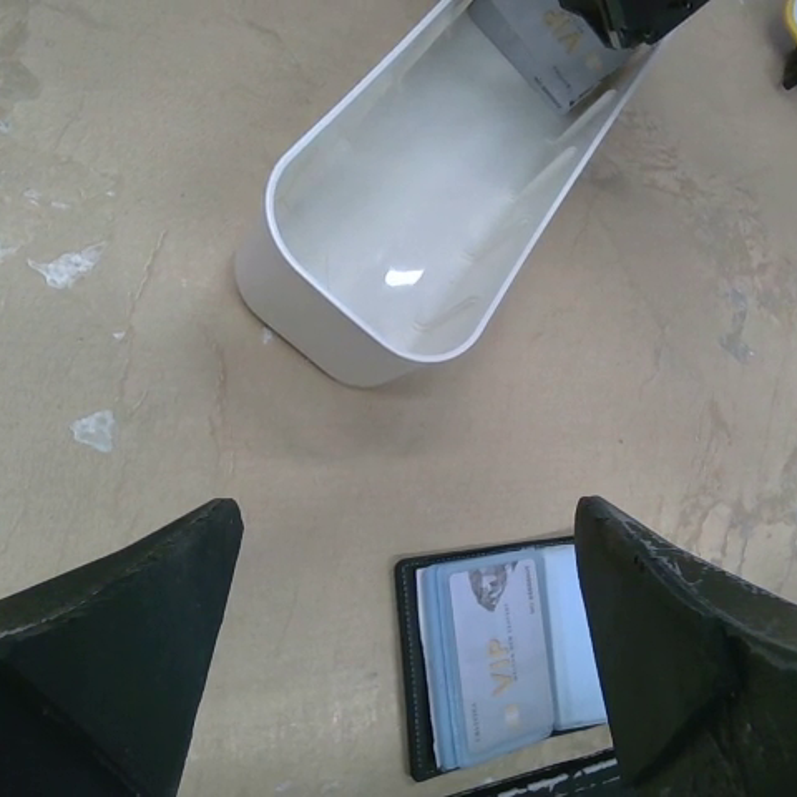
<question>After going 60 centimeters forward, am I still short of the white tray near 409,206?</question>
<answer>nope</answer>
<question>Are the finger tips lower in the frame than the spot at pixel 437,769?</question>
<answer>nope</answer>
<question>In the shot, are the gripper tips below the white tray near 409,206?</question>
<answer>yep</answer>
